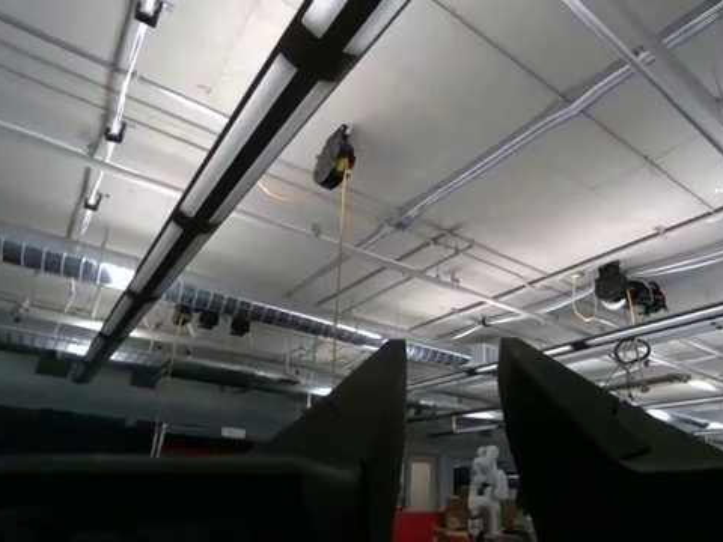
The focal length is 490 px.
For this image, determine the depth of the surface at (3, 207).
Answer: 3.29 meters
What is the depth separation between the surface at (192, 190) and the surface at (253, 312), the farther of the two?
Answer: 2.03 meters
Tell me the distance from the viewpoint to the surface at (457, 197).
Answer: 2.96 meters
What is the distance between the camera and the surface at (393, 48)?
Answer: 2.05 meters
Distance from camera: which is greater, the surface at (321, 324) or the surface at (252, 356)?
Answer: the surface at (252, 356)
